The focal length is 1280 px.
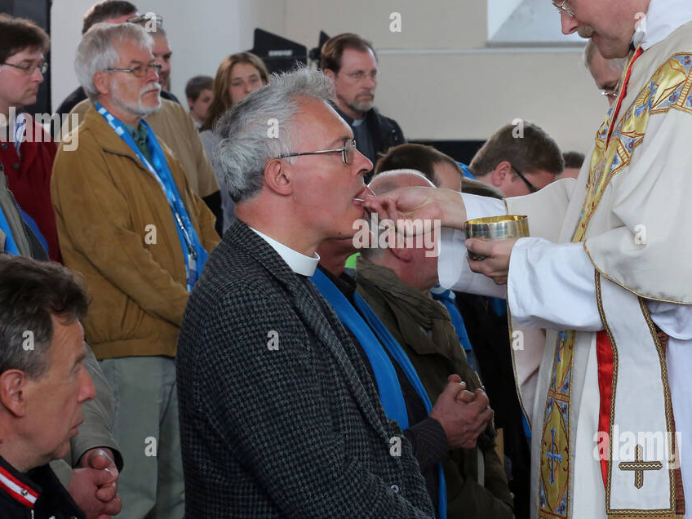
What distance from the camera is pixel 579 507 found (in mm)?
2609

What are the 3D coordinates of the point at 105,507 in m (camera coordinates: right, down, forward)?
(-0.49, 0.51, 2.65)

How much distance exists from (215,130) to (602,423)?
99 cm

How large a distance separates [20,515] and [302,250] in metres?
0.72

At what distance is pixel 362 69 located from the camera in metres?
6.23

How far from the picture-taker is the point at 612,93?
353 cm

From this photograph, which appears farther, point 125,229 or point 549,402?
point 125,229

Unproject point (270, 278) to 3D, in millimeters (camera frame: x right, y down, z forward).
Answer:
(-137, 35, 2337)

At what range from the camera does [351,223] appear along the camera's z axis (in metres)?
2.52

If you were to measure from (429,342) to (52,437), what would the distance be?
3.81 ft

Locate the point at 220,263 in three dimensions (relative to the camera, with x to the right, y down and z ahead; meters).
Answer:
(-0.23, 0.01, 2.39)

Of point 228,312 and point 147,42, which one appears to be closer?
point 228,312

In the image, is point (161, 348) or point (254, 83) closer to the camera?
point (161, 348)

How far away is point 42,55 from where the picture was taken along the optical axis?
419 cm

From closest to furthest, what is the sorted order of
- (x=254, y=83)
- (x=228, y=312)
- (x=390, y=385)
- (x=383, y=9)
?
(x=228, y=312), (x=390, y=385), (x=254, y=83), (x=383, y=9)

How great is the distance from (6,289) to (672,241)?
125 cm

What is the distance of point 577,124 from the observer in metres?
10.1

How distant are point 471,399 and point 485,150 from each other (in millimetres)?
2082

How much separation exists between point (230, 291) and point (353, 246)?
0.63 metres

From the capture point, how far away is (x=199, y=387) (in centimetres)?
226

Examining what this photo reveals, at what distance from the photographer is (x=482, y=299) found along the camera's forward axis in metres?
4.30

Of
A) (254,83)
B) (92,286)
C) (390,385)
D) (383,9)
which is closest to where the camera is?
(390,385)

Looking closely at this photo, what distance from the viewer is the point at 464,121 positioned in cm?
1026
